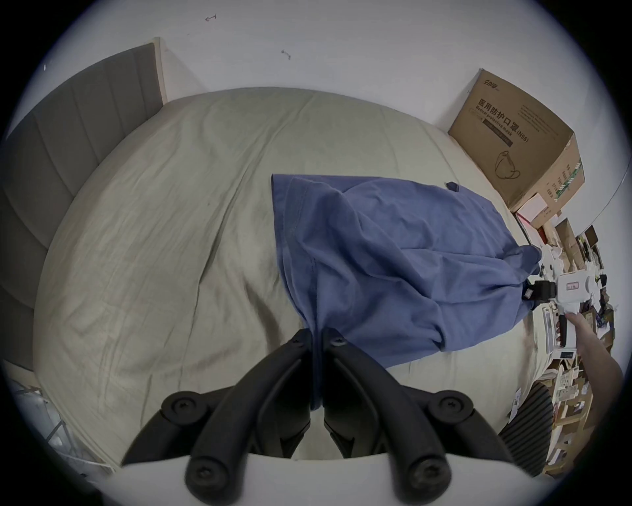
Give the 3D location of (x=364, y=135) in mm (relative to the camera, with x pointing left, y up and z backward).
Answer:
(-122, 301, -408)

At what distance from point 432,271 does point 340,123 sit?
0.444m

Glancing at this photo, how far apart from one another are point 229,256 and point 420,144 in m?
0.629

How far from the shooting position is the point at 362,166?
328 millimetres

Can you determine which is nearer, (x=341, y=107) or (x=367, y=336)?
(x=367, y=336)

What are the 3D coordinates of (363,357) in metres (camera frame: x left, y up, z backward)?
(-0.021, -0.046, -0.073)

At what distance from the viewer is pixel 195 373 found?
0.439 ft

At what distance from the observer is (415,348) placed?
0.541 feet

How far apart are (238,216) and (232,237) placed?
0.031 meters

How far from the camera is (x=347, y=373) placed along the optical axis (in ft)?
0.217

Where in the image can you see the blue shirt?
(393, 247)

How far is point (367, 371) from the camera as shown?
0.064m

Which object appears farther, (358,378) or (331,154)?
(331,154)

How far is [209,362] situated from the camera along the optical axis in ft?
0.470

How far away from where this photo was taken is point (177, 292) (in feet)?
0.553

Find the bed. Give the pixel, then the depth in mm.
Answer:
[164, 211], 213 mm

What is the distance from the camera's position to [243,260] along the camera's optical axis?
0.656ft

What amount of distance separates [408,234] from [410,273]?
68mm

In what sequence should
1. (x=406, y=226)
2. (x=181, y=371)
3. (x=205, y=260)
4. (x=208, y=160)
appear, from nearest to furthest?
1. (x=181, y=371)
2. (x=205, y=260)
3. (x=406, y=226)
4. (x=208, y=160)
